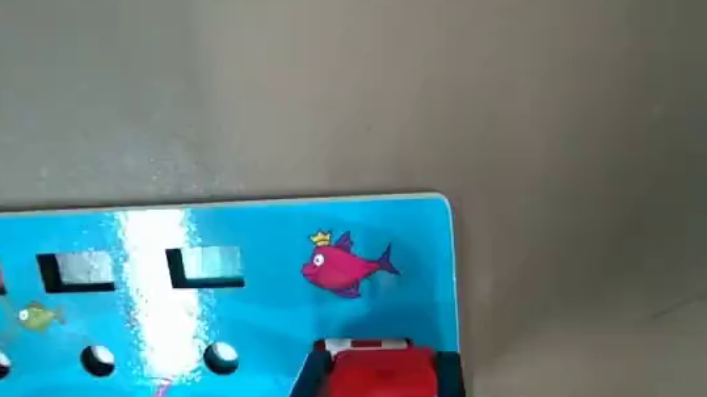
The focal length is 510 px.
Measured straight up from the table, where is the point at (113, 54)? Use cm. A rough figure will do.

0

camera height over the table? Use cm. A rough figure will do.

15

